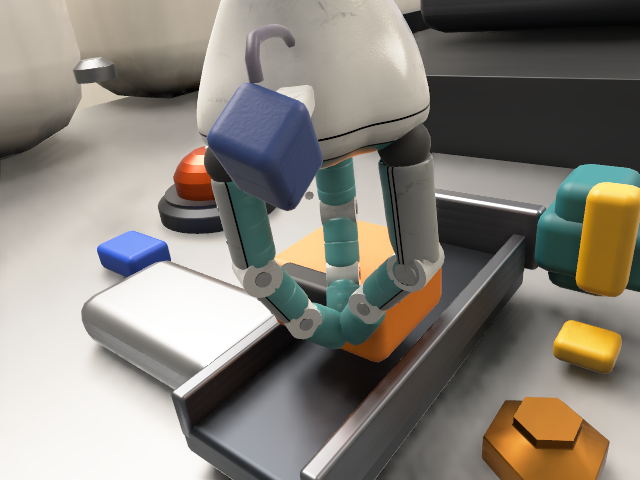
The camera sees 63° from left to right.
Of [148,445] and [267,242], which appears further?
[148,445]

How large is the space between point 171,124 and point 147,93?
294 mm

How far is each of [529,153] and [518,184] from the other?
0.272ft

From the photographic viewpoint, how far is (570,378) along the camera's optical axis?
1.171 ft

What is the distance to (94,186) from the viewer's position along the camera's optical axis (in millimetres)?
848

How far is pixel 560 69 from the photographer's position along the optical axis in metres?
0.708

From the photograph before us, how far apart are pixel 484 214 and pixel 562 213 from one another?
6.9 cm

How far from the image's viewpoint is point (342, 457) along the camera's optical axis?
9.78 inches

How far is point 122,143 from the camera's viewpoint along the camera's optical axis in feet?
3.573

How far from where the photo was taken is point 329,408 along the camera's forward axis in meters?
0.305

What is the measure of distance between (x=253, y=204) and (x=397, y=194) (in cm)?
5.5

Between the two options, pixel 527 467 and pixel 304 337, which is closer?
pixel 304 337

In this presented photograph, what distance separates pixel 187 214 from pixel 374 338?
16.10 inches

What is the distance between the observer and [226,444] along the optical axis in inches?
11.37

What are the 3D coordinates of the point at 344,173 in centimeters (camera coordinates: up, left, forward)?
(3.2, -1.2, 24.8)

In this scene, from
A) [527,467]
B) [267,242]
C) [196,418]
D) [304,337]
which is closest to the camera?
[267,242]

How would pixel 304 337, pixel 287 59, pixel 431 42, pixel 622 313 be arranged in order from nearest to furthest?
pixel 287 59 < pixel 304 337 < pixel 622 313 < pixel 431 42

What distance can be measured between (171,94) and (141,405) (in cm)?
124.6

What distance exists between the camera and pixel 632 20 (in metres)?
0.837

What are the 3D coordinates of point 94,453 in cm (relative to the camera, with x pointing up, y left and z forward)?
(-14.1, 14.9, 34.1)

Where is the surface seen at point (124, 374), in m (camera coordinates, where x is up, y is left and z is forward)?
(-0.107, 0.155, 0.410)

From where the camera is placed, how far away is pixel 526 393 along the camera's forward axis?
0.349 metres

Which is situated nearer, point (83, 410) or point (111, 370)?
point (83, 410)
